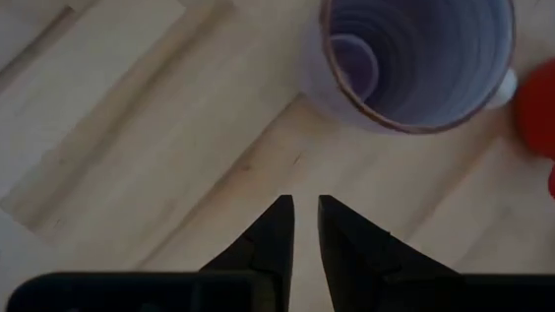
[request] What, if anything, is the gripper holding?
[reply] Nothing
[request] distance from camera to the spot at (147,204)?
[reply] 21.7 cm
[request] Camera distance of the purple mug near (416,49)?
[reply] 18.1 cm
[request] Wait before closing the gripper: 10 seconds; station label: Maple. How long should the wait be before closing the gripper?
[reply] The wait should be 10 seconds.
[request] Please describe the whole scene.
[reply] A pale purple mug with a brown rim is on a light wooden surface. Something red is partly visible at the right edge, and the black fingers of a gripper show at the bottom.
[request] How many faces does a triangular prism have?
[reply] Five
